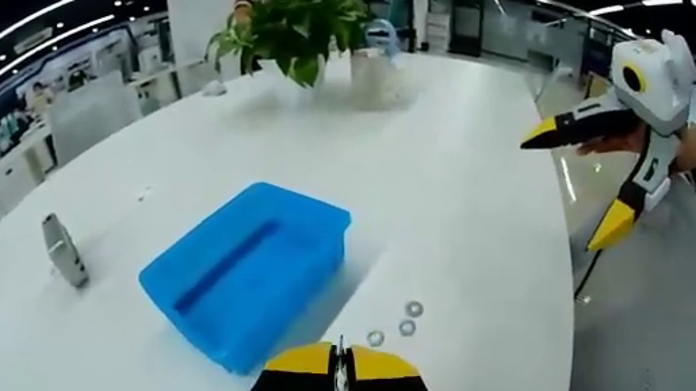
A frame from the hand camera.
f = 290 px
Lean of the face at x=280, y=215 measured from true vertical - 8°
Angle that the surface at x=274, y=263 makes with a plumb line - 89°
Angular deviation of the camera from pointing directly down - 54°
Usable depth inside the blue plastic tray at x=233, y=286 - 5.1 cm
